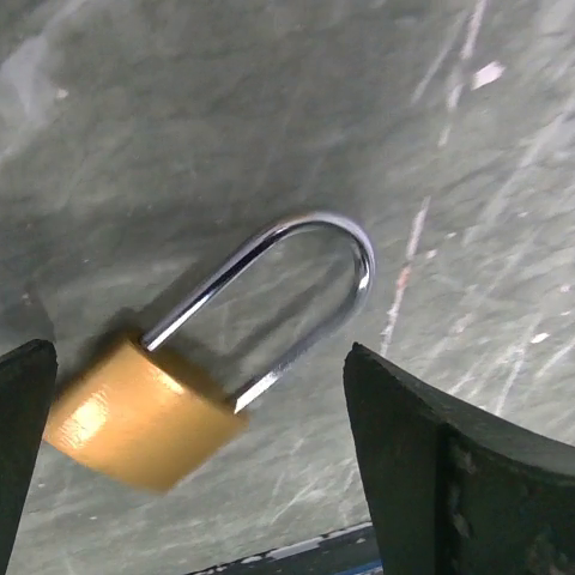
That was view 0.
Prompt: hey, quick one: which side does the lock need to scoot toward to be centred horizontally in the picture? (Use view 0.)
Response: right

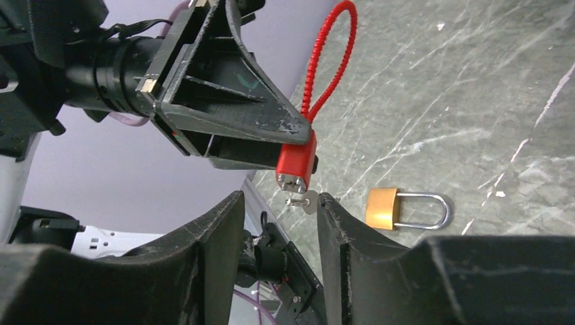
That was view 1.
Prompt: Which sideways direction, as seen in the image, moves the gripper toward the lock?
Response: right

